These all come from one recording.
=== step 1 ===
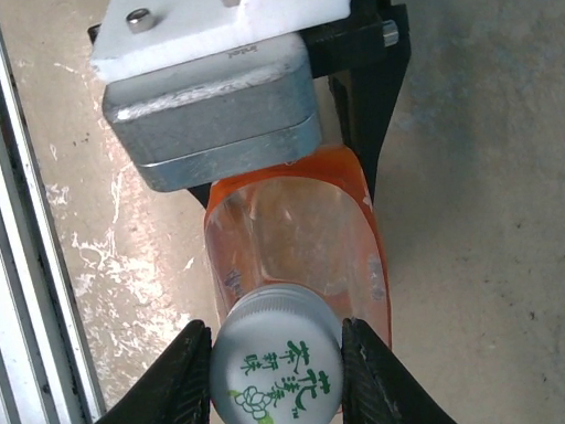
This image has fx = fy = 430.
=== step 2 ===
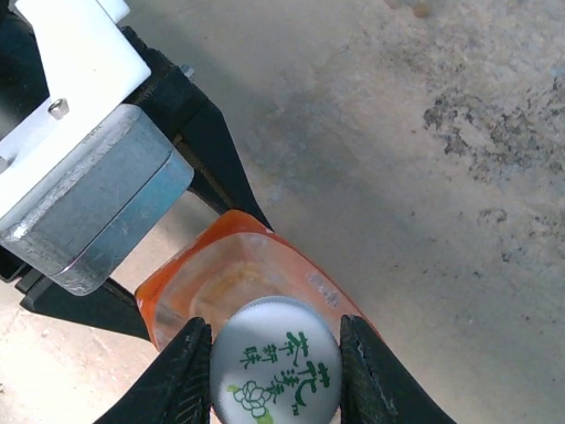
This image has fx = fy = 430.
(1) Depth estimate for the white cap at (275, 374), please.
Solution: 3.7 inches.
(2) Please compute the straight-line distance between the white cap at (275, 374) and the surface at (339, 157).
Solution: 9.7 inches.
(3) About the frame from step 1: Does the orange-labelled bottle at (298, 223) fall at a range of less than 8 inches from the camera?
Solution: Yes.
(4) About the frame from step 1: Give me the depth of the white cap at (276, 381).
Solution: 3.7 inches.
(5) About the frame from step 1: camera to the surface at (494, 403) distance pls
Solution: 12.0 inches.
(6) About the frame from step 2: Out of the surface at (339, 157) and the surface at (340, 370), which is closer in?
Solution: The surface at (340, 370).
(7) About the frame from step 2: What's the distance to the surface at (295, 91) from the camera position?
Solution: 13.1 inches.
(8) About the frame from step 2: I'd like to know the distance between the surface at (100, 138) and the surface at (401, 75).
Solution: 11.8 inches.
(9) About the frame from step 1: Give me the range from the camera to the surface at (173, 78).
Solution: 3.4 inches.
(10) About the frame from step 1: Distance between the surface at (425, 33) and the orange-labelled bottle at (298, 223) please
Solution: 7.6 inches.
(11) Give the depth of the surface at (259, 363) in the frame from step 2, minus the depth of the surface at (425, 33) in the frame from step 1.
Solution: -7.2 inches.
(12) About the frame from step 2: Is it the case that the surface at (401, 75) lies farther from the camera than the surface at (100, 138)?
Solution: Yes.
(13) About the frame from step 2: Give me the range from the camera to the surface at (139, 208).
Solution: 3.8 inches.
